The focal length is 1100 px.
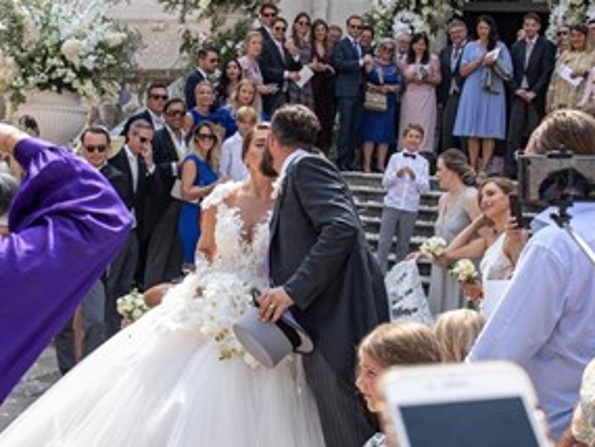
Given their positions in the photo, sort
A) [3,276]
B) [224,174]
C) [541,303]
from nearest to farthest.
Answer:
[3,276], [541,303], [224,174]

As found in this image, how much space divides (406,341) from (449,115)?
33.6 feet

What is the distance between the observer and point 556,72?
12878mm

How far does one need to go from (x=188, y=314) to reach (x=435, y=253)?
3.36m

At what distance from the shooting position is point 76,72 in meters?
13.9

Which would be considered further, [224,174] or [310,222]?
[224,174]

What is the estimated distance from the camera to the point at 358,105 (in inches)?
549

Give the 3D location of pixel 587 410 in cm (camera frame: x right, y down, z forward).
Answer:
(84, 54, 319)

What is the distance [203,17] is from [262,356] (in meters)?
11.0

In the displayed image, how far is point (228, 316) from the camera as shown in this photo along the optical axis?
561 cm

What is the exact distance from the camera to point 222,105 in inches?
529

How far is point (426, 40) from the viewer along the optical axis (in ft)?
47.6

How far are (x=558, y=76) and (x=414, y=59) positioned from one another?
1.97 meters

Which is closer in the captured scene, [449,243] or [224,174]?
[449,243]

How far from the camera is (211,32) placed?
1586 centimetres

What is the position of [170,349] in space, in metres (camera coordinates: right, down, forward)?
(-0.66, 0.66, 5.70)

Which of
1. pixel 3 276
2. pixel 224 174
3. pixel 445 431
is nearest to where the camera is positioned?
pixel 445 431

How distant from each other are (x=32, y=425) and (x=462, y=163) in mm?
5131

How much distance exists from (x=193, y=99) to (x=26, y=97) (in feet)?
7.94

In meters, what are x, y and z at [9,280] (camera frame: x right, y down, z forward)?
(-0.67, 0.13, 2.53)

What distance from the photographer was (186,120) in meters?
12.6

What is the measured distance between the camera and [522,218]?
491 cm

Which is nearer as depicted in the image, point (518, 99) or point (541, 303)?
point (541, 303)
